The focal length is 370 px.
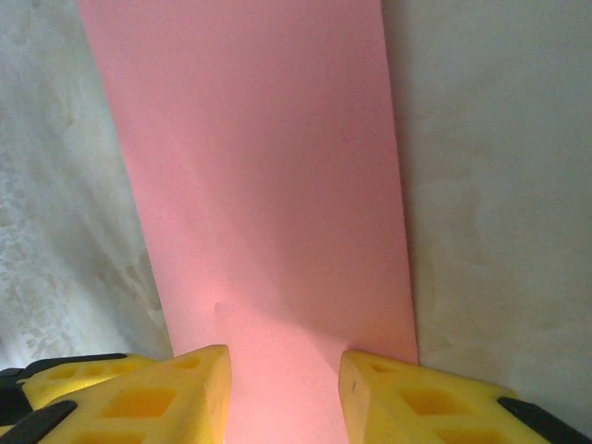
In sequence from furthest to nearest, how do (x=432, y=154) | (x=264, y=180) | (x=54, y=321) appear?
(x=54, y=321) > (x=264, y=180) > (x=432, y=154)

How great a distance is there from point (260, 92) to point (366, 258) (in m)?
0.045

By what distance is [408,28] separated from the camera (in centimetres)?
6.0

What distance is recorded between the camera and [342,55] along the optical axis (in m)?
0.068

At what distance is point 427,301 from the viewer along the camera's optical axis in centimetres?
7.2

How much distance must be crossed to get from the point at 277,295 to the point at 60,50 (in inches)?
5.05

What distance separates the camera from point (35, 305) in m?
0.303

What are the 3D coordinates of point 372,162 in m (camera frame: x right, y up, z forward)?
(0.015, 0.012, 0.071)

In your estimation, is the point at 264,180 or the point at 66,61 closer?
the point at 264,180

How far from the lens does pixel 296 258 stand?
92 millimetres

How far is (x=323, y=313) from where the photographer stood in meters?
0.092

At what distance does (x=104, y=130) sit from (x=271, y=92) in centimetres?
8.7

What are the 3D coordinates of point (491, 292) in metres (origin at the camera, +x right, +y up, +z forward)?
(0.035, -0.012, 0.064)

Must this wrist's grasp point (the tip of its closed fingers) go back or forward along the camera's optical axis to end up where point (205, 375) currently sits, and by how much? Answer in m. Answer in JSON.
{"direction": "back", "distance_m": 0.020}

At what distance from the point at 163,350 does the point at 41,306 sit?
0.644 ft

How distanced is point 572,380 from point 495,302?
1.7 centimetres

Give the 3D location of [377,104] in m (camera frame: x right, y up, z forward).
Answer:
(0.015, 0.022, 0.067)

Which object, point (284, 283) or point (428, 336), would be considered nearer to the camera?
point (428, 336)

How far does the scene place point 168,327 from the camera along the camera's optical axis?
151 millimetres

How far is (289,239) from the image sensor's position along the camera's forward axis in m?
0.091

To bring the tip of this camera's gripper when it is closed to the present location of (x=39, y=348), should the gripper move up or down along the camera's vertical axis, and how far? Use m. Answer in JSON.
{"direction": "down", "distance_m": 0.084}

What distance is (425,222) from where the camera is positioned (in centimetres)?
6.8

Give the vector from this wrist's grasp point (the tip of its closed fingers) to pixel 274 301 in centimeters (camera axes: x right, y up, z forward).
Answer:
(-0.7, 1.4, 0.9)

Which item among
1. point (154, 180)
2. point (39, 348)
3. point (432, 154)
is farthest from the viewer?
point (39, 348)

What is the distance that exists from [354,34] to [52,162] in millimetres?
174

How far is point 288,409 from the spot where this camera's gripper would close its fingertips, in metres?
0.031

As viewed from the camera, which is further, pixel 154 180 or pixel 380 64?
pixel 154 180
